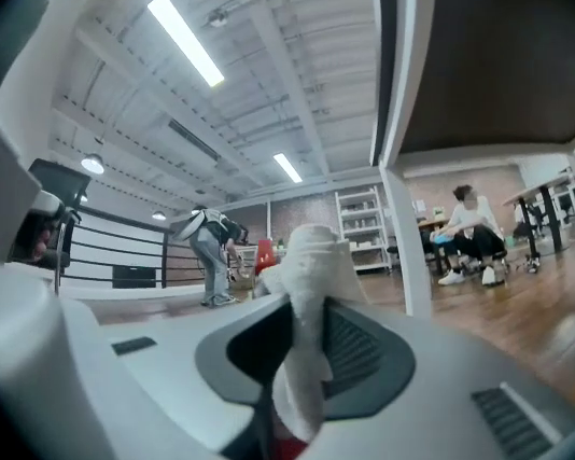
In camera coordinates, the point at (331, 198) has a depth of 4.409 metres.
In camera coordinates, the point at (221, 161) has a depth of 3.879 metres.
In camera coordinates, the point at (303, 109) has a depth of 2.100 metres.
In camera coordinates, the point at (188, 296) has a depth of 2.189 metres.
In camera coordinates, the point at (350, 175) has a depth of 4.055 metres.
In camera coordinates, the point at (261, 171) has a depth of 4.492 metres.
